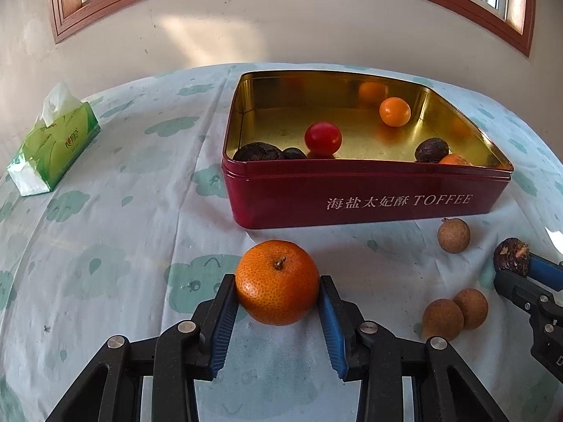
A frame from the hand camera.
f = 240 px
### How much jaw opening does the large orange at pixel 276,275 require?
37 mm.

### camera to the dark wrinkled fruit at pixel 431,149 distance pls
175 mm.

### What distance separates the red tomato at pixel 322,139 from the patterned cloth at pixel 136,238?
162 mm.

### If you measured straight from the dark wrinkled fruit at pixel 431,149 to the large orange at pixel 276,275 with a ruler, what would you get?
177 mm.

